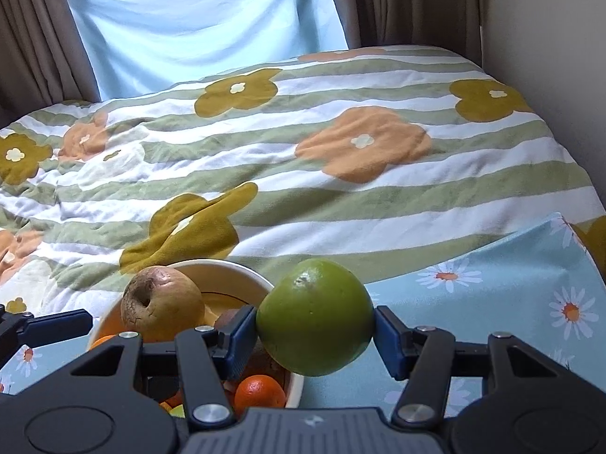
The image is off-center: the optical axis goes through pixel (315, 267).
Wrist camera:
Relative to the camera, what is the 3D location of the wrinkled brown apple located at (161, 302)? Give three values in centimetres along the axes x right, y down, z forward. (-11.2, 5.3, 23.8)
